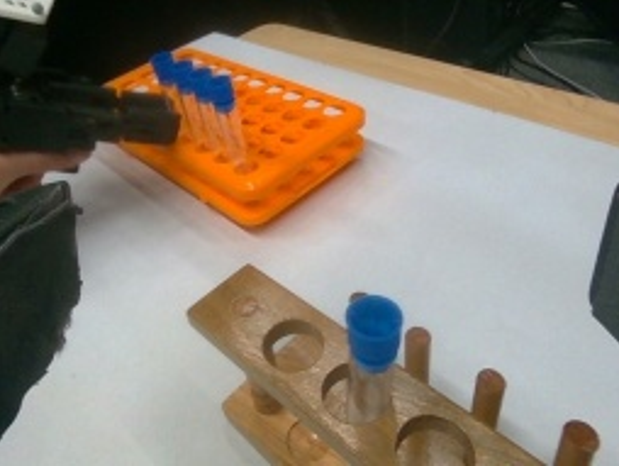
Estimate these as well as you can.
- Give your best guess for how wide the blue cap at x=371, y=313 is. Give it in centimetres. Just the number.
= 1.4
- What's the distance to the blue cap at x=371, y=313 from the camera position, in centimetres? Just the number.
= 15.5
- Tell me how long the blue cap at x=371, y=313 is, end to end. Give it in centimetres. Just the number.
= 2.1
